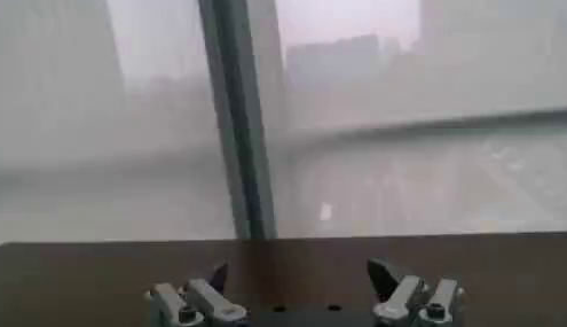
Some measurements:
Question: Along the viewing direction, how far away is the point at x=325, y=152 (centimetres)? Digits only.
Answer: 77.4

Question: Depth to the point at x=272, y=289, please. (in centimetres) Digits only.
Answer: 47.2

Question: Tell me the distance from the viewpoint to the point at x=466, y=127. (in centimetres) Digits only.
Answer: 70.8

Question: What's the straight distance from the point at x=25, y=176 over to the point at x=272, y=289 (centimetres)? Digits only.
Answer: 77.0

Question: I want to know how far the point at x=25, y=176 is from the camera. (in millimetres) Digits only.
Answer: 907

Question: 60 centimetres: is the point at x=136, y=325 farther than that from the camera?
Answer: no

